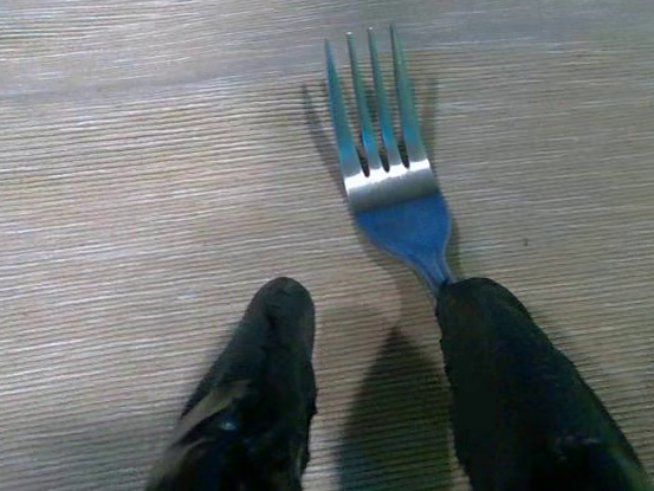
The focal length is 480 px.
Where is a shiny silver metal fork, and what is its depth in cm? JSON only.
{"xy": [397, 205], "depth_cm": 13.3}
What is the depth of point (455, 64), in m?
0.17
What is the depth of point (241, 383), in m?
0.07
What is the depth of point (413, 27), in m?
0.17
